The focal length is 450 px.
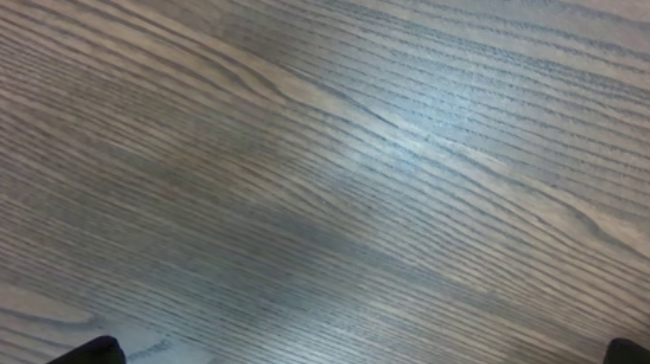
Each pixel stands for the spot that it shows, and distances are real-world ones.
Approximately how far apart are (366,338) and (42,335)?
17.7cm

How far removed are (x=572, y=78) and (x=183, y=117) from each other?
0.21 m

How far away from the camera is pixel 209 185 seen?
24.4 cm

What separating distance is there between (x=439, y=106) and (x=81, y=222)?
0.20 m

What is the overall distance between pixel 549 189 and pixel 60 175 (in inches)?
10.40

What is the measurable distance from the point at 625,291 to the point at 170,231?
268 mm

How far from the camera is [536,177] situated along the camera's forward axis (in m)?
0.25

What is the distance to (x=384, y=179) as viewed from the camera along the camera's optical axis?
9.70 inches

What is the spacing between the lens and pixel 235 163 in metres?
0.24

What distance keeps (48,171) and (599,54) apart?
301mm

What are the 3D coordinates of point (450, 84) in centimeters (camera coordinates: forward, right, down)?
(24.2, 6.8, -5.3)

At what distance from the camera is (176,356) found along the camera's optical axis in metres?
0.25

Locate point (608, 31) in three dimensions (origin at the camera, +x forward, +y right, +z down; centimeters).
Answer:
(24.2, 15.7, -8.4)

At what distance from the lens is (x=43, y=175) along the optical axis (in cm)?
24.1

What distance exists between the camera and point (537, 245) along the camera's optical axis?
0.25m

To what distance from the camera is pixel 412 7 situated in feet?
0.78

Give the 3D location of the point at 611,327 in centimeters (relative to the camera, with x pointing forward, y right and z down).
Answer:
(26.1, 17.6, 8.9)

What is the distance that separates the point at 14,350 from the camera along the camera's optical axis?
0.25 m
